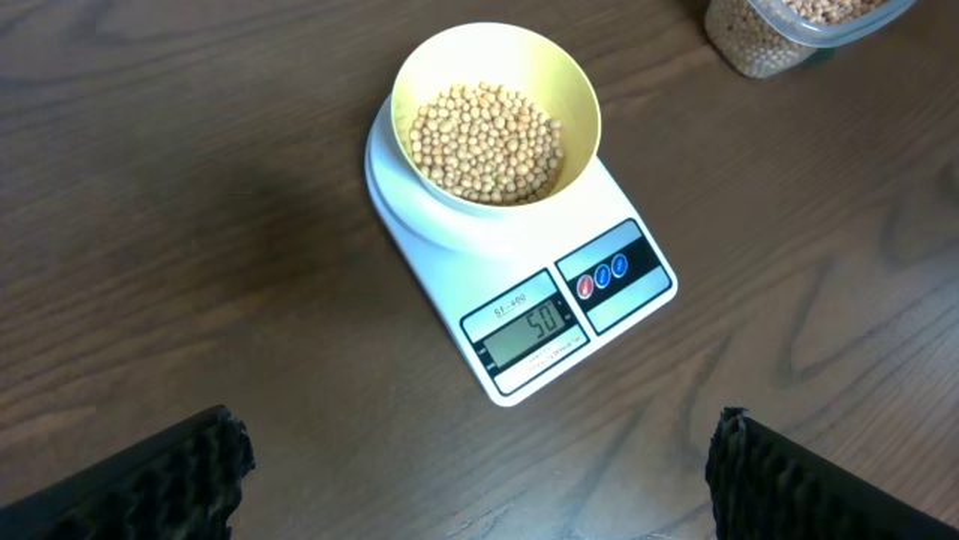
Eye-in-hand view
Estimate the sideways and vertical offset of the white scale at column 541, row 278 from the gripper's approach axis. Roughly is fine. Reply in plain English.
To center the white scale at column 541, row 278 on the tool axis, the gripper moves 4 cm to the right and 7 cm down.
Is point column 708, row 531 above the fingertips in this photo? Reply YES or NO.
NO.
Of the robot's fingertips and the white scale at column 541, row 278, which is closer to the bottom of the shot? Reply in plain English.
The robot's fingertips are nearer the bottom of the shot than the white scale at column 541, row 278.
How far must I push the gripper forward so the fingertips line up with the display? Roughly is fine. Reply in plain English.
Counting only the direction the gripper points, the display is ahead of the jaw tips by 19 cm.
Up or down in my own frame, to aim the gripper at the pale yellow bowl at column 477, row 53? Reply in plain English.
For pointing at the pale yellow bowl at column 477, row 53, the required vertical shift in gripper coordinates is up.
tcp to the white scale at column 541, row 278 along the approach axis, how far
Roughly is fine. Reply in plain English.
Depth-wise, along the approach, the white scale lies in front of the fingers by 21 cm.
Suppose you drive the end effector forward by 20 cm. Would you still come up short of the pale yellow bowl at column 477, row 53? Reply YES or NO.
YES.
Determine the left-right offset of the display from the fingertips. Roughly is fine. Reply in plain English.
Measured left/right from the fingertips, the display sits 4 cm to the right.
